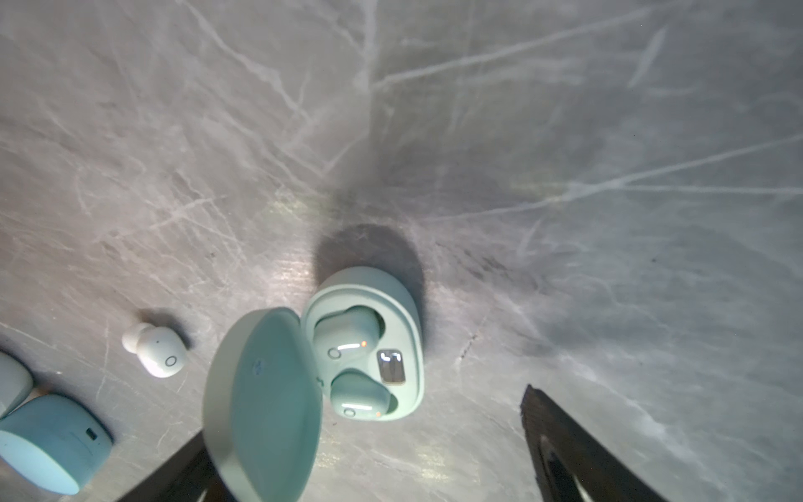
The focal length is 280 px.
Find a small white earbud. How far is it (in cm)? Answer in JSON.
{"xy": [157, 346], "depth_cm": 12.0}
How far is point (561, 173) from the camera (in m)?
0.079
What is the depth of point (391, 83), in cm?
7.5
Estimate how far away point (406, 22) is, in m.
0.069
